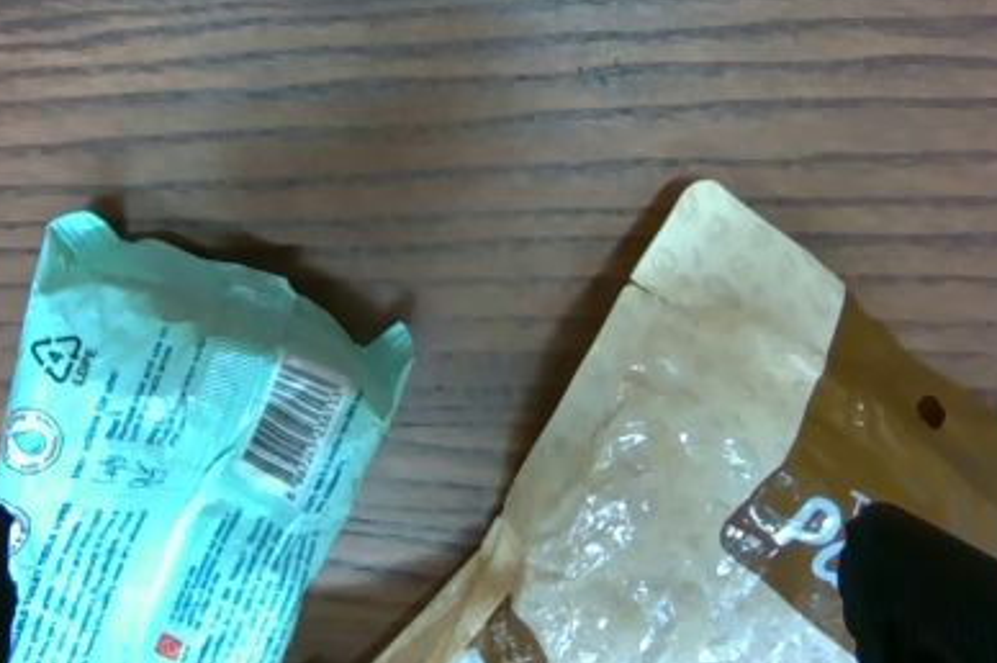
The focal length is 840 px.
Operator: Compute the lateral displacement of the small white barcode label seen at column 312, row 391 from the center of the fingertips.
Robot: Maybe 1.1in to the left.
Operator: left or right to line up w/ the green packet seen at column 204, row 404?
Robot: Left, I think.
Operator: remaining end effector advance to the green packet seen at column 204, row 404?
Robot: 2.6in along the approach axis.
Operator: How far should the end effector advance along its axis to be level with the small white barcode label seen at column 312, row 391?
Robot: About 2.7in, forward only.
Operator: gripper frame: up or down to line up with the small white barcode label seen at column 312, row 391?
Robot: The gripper should go down.
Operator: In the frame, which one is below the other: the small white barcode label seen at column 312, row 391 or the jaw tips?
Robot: In the frame, the jaw tips are below the small white barcode label seen at column 312, row 391.
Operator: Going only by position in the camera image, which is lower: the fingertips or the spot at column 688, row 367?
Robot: The fingertips are lower in the camera image.
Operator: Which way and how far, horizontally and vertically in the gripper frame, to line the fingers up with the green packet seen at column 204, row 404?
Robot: You'd move 1.9in to the left and 1.1in down.
